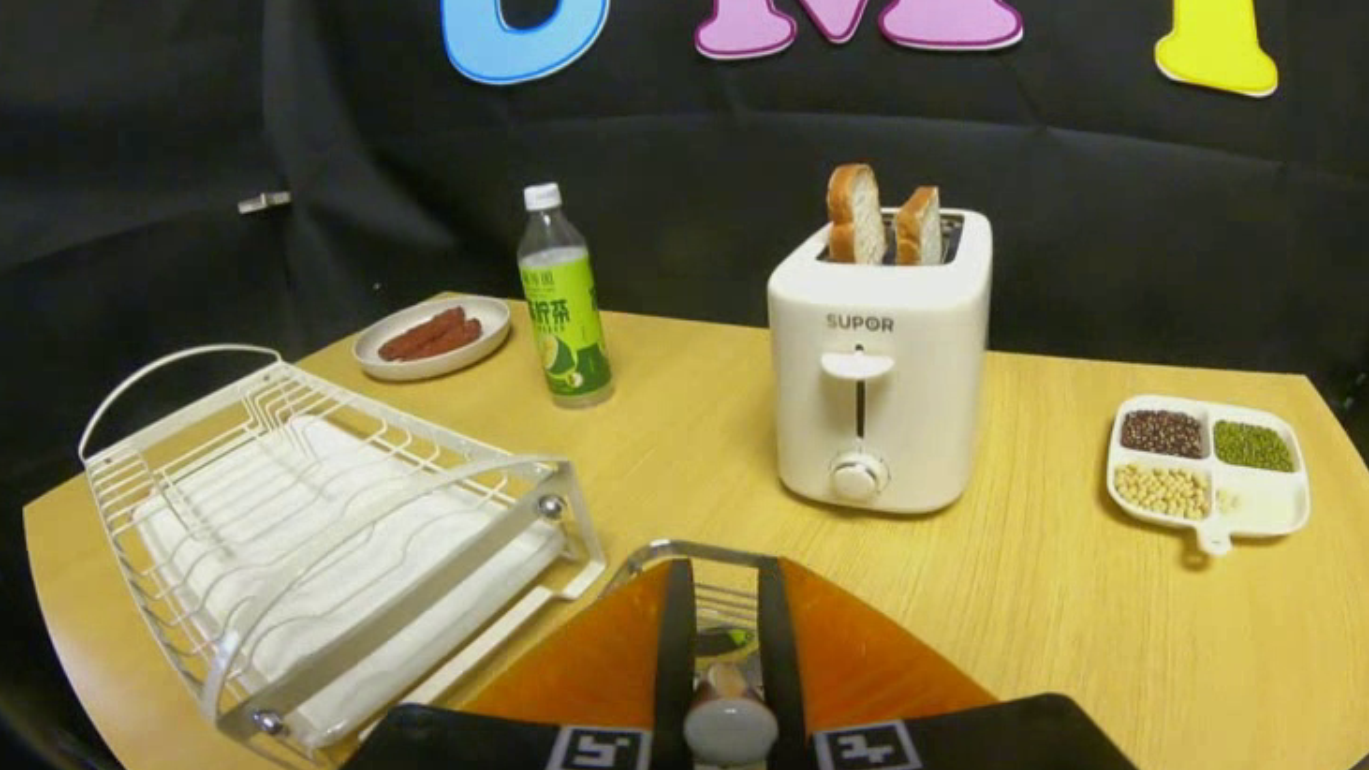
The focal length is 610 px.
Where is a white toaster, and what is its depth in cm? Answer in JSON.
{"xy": [871, 321], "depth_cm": 29.4}
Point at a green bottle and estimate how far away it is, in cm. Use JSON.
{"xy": [555, 261], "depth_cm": 45.9}
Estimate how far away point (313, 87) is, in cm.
81.8
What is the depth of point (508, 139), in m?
0.722
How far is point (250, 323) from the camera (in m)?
0.861
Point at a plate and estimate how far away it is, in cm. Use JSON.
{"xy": [487, 308], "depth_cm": 72.3}
